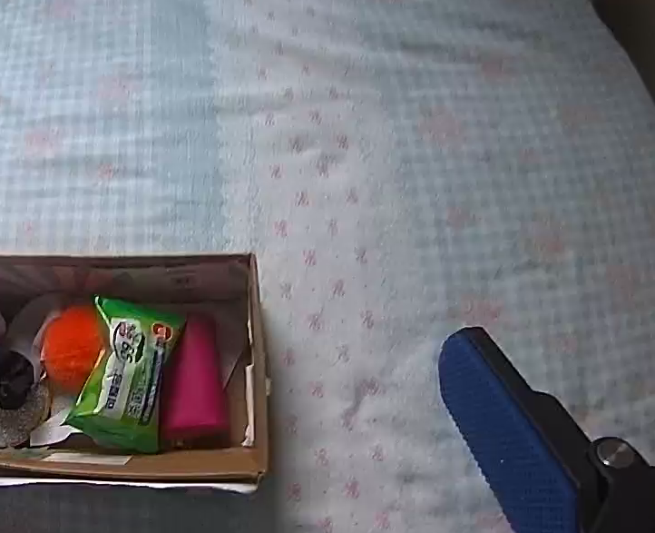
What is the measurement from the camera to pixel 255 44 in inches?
23.30

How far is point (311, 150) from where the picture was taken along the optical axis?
557 millimetres

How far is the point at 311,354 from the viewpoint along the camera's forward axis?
1.612ft

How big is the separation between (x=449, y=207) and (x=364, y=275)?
0.11 m

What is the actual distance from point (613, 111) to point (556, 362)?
0.31 m

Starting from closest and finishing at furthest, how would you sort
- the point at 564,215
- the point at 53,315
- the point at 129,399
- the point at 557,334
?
the point at 129,399 < the point at 53,315 < the point at 557,334 < the point at 564,215

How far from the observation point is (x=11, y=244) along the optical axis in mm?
497

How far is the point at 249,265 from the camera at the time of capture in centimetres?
42.3

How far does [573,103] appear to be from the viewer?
0.59 metres

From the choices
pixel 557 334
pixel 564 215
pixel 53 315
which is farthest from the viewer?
pixel 564 215

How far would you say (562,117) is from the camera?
0.58m

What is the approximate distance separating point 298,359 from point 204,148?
23.3 cm

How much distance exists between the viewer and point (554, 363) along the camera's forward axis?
492 mm

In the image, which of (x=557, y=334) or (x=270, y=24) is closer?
(x=557, y=334)

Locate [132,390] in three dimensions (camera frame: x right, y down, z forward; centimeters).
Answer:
(-14.0, 9.6, 39.0)

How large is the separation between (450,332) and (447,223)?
0.348ft

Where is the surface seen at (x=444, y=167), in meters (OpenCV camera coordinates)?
(0.121, -0.096, 0.557)

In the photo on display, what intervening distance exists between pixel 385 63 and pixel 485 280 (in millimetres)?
262

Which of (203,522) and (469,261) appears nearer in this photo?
(203,522)

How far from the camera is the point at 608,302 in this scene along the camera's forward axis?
0.52m

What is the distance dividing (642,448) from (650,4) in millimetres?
670

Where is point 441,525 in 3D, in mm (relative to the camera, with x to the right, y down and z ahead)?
(108, 224, 442)

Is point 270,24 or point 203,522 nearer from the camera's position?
point 203,522
